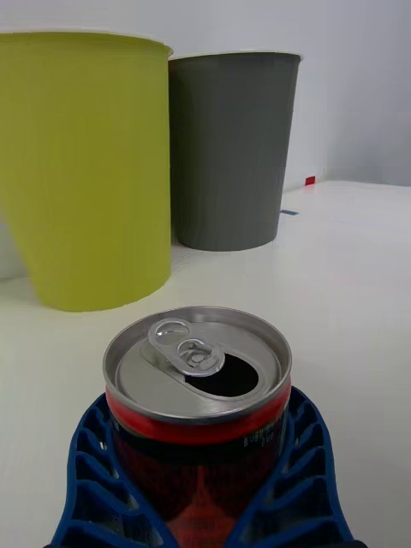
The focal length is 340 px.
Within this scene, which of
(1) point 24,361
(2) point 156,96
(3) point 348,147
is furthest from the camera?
(3) point 348,147

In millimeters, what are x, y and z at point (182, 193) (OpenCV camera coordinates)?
(-28, -109, 442)

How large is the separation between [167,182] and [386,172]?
37.76 inches

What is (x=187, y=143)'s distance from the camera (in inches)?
15.75

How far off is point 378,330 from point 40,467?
25.6 centimetres

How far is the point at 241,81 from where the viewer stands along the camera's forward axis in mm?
354

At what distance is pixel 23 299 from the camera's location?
0.37 metres

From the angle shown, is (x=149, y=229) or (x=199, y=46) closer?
(x=149, y=229)

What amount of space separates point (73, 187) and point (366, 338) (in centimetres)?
26.6

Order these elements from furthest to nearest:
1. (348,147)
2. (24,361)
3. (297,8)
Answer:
(348,147), (297,8), (24,361)

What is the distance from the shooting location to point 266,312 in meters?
0.31

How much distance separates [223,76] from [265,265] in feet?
0.70

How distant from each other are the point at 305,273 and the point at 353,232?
0.541ft

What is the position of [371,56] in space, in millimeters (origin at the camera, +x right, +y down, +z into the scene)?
(410, -540, 818)

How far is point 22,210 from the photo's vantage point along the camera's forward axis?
0.29 m

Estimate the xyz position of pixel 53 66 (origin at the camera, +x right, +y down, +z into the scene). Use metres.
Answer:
(-0.104, -0.144, 0.229)

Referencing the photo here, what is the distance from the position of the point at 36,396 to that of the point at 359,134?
96.2 centimetres

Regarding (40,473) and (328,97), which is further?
(328,97)

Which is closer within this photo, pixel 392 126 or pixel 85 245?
pixel 85 245

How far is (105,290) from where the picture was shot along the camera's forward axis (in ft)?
1.08

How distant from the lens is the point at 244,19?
0.56 m

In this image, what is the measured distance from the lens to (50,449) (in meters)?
0.19

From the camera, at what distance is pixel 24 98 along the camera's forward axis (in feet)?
0.78
